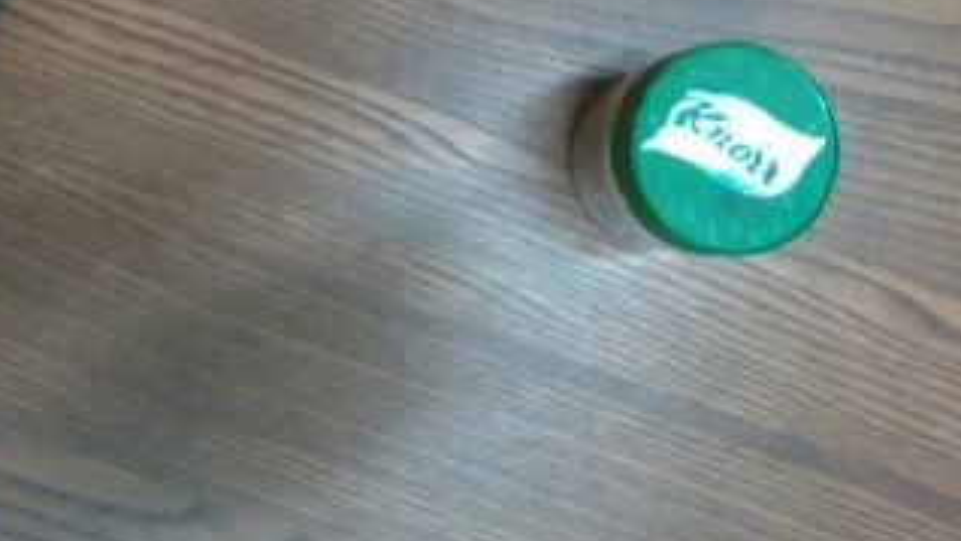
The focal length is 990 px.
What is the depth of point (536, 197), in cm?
37.4
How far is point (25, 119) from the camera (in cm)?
35.9
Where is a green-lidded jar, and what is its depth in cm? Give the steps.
Pixel: (705, 137)
Edge pixels: (705, 46), (705, 252)
Size in the image = 252 - 46 = 206 px
Physical size ≈ 6.2 cm
Depth = focal length * physical size / size in the image = 990 * 6.2 / 206 = 29.8 cm
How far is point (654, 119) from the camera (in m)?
0.29
